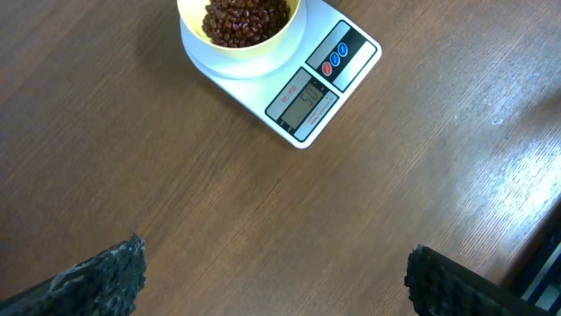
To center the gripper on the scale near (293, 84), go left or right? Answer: right
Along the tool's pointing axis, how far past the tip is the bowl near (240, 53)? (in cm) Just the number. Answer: 21.9
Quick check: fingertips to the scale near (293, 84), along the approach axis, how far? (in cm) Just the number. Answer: 25.1
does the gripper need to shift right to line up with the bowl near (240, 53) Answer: no
